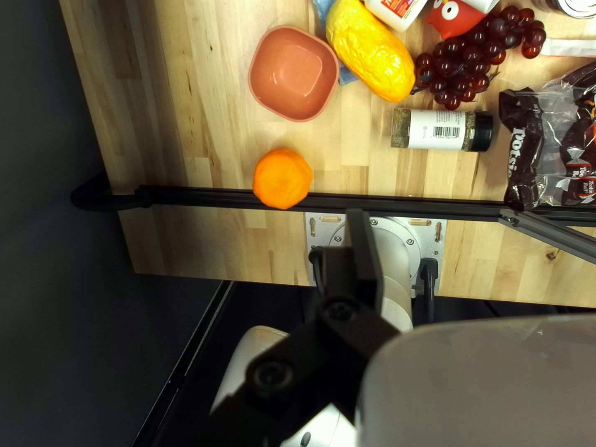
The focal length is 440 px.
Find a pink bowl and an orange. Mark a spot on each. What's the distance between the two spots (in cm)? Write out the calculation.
Pink bowl: at (294, 72), depth ≈ 49.8 cm
Orange: at (283, 171), depth ≈ 51.7 cm
Difference in the image plane ≈ 11.1 cm
Depth difference = 51.7 − 49.8 = 1.9 cm
Total distance = √(difference in the image plane² + depth difference²) = √(11.1² + 1.9²) = 11.3 cm
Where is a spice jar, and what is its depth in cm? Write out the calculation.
Pixel: (426, 129)
Edges: (391, 127), (492, 132)
Size in the image = √((492 − 391)² + (132 − 127)²) = 101 px
True size ≈ 10.6 cm
Distance from the camera = focal length × true size / size in the image = 440 × 10.6 / 101 = 46.2 cm
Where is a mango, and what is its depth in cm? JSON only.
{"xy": [368, 49], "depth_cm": 43.8}
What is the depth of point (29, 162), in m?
0.53
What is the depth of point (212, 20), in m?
0.50
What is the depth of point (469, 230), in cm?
57.5
